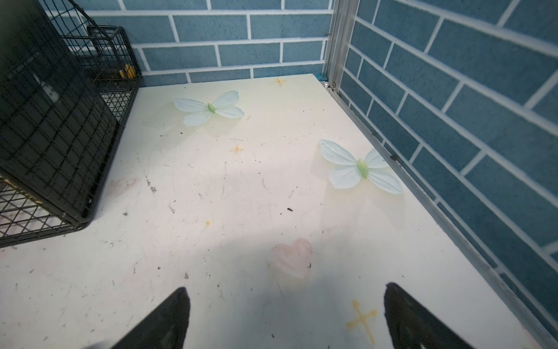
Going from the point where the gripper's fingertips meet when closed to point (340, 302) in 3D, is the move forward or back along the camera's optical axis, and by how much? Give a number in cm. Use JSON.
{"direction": "forward", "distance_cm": 6.3}

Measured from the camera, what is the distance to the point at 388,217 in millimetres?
210

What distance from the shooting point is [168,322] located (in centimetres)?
7.7

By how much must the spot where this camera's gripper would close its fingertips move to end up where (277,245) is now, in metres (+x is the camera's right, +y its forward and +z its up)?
(-0.004, 0.088, -0.004)

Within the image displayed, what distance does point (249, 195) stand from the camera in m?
0.215

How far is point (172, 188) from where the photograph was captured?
8.40 inches

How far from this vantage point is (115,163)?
0.762 feet

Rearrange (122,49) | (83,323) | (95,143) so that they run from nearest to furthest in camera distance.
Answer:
(83,323), (95,143), (122,49)

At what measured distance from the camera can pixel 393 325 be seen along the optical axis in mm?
84

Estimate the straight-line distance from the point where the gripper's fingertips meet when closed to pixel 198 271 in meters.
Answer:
0.101

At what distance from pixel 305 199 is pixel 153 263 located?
0.494ft

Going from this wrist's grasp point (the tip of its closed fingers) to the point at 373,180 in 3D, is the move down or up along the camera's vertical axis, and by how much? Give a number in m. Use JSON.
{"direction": "up", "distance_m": 0.053}

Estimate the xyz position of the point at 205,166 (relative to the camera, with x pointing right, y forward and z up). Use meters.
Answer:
(-0.095, 0.237, 0.018)

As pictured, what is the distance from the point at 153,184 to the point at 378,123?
369mm

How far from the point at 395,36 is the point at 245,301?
39.6cm

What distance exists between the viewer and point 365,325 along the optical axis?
0.148 metres

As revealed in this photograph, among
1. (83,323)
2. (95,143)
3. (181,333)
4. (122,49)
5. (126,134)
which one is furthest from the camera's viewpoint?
(122,49)

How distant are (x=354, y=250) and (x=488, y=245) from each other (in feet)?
0.588

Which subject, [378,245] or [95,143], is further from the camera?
[95,143]

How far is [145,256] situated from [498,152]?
1.197 ft

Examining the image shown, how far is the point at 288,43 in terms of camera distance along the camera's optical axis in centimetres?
40.3

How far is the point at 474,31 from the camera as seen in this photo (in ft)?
0.706

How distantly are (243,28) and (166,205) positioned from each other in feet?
1.096

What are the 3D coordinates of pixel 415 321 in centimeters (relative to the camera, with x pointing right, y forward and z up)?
(4.7, 7.0, -4.6)

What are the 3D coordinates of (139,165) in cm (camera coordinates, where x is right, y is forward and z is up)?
(-17.1, 23.2, 1.9)

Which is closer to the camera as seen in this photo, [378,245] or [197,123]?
[378,245]

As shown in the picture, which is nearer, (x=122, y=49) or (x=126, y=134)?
(x=126, y=134)
